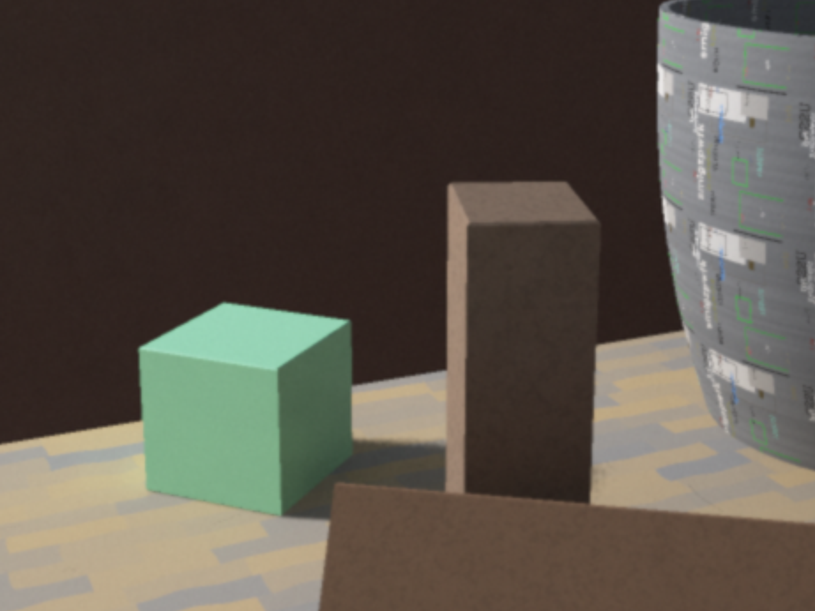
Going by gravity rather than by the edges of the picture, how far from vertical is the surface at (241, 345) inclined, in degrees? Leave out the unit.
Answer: 90
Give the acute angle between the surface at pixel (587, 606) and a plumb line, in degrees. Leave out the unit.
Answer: 30
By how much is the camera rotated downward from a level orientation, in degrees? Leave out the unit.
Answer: 18
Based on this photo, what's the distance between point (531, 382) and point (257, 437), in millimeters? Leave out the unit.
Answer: 115
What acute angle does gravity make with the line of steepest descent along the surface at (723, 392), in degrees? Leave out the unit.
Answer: 19
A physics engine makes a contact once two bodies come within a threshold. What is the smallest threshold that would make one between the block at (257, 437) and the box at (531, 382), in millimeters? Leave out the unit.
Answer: 56
